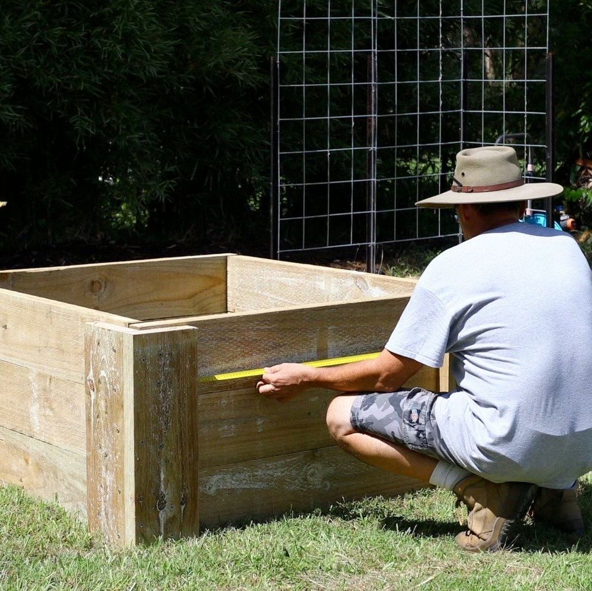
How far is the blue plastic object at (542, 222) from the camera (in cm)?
1281.2
